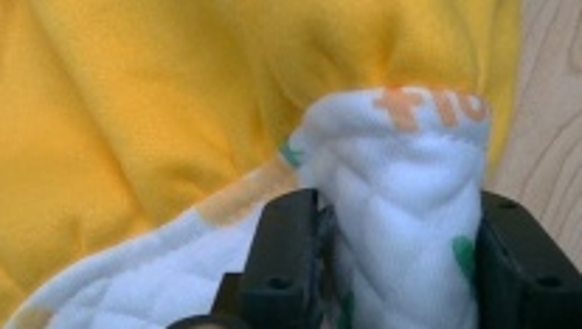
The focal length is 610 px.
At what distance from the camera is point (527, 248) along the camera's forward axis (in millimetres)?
82

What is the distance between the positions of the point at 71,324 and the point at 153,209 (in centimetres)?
3.1

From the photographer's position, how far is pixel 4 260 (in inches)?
5.10

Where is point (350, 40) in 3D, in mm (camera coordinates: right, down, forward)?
(10, -20, 103)

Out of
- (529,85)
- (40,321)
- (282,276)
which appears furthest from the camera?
(529,85)

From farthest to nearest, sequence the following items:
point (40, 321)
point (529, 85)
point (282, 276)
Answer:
point (529, 85), point (40, 321), point (282, 276)

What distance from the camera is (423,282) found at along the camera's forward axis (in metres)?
0.085

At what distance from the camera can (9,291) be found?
116 millimetres

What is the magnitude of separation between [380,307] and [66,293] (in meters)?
0.067

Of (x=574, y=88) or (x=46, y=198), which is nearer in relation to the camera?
(x=46, y=198)

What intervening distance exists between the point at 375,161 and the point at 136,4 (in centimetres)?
7.6

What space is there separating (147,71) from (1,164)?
0.036m

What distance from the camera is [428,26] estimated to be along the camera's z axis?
0.302 ft

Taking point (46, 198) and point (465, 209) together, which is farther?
point (46, 198)

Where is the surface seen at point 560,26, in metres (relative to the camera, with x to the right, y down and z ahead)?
(0.081, -0.041, 0.180)

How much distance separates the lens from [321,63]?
0.333 ft

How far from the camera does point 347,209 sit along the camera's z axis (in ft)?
0.307

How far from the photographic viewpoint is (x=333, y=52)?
10.3cm

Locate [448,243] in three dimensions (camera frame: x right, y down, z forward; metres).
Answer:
(0.023, 0.012, 0.088)

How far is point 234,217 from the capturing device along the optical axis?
135mm

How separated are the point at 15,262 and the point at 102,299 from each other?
0.022m

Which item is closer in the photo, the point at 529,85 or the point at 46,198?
the point at 46,198
